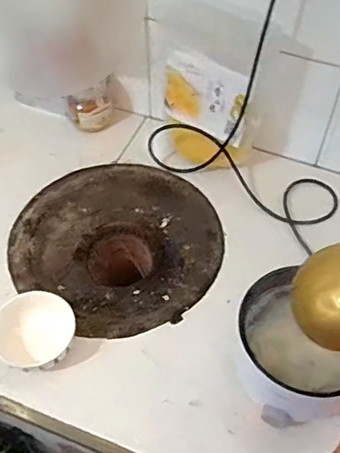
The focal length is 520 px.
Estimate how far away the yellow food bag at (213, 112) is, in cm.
88.2
